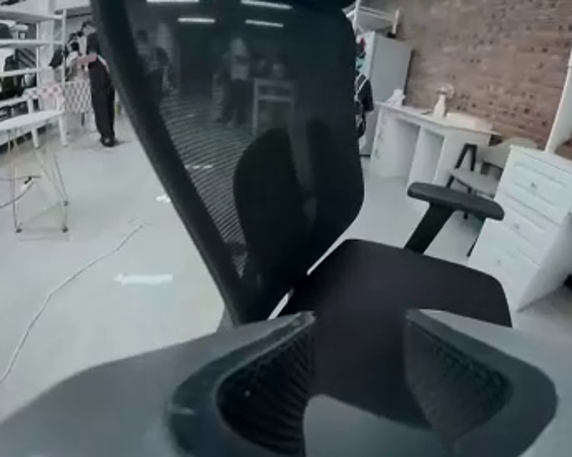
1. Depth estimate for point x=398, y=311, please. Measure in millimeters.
453
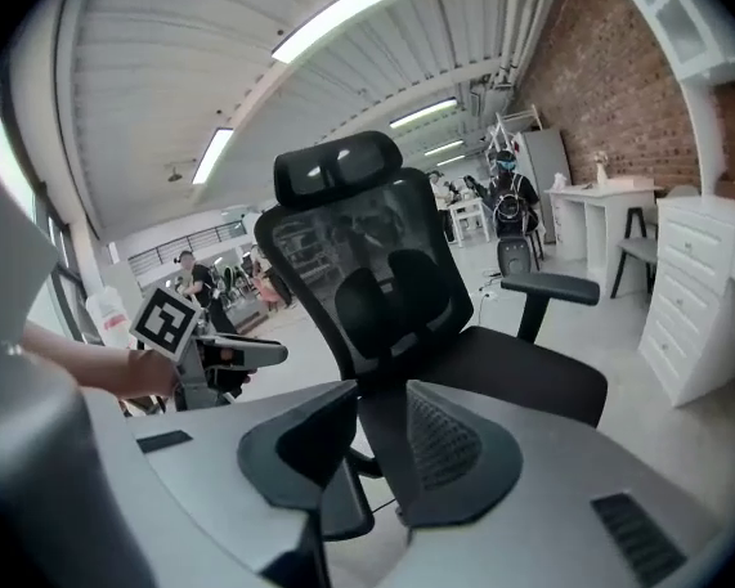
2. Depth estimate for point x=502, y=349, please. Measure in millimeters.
444
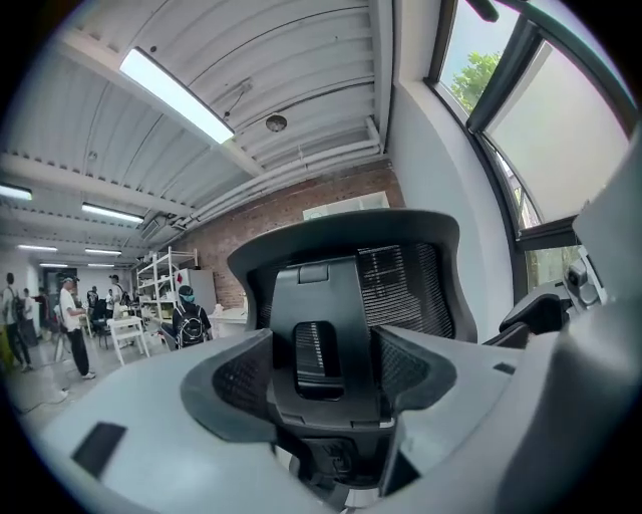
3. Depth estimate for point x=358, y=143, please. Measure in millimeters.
1571
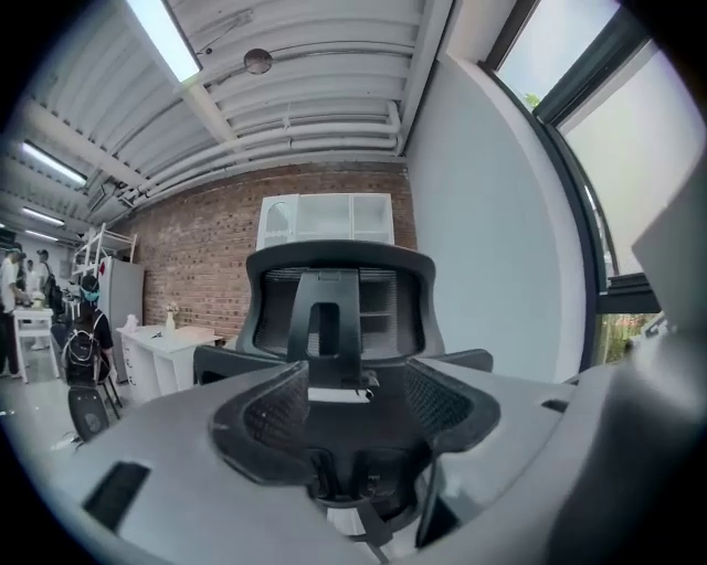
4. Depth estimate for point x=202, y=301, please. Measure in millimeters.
1397
